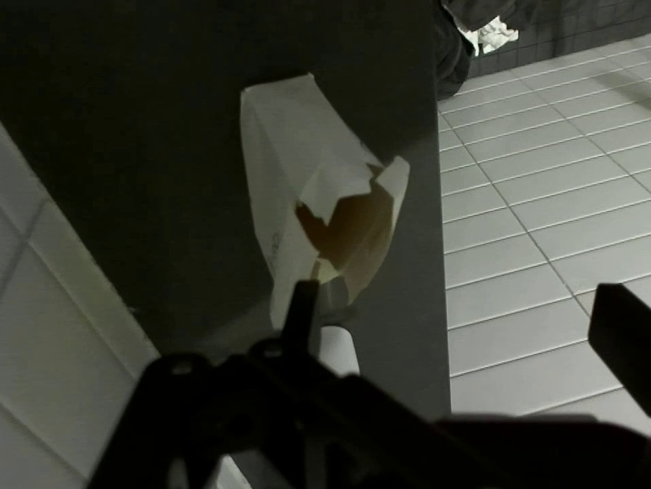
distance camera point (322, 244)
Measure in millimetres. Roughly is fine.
169mm.
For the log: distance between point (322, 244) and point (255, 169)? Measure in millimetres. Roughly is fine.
73mm.
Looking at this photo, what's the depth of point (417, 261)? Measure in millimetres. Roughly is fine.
322mm.
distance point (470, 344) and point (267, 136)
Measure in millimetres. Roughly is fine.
548mm.
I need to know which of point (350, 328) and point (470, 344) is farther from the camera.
Point (470, 344).
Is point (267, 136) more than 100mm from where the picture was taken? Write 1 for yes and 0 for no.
1
